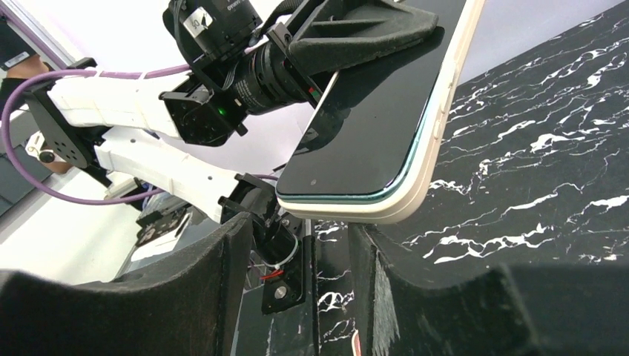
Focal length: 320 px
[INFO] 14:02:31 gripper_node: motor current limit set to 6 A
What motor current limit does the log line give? The motor current limit is 6 A.
Relative to the gripper, how far over to the left or right is the cased phone seen at column 378, row 126? Use a full sentence. The left-right offset of the cased phone seen at column 378, row 126 with respect to the end effector is 0.034m right.
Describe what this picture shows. A white and black robot arm with a purple cable holds a flat, dark-faced object with a pale edge beside a black surface with white veins, with black gripper fingers in the foreground.
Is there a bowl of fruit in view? No, there isn't.
gripper pushed 0.007m where it points... still short of the cased phone seen at column 378, row 126? Return a boolean. True
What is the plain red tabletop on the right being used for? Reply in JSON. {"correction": "The surface on the right is not plain red; it is black with white marble-like veins.", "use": "No use is clear from the picture."}
